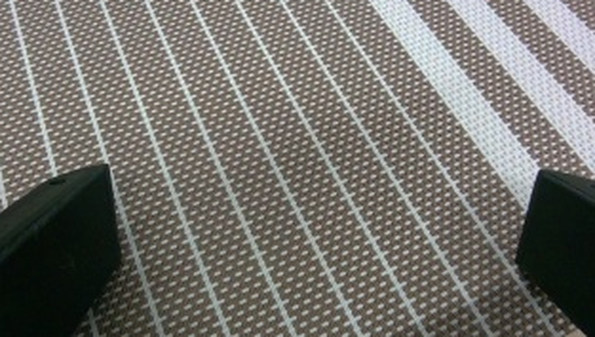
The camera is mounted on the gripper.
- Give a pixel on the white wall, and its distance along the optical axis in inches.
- I can't see the white wall here.
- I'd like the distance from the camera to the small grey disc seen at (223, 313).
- I can't find the small grey disc in this picture.
- Give the depth of the placemat seen at (276, 149) relative to the camera.
- The camera is 4.2 in from the placemat seen at (276, 149).
- distance from camera to the spot at (249, 56)?
- Depth: 4.7 in.
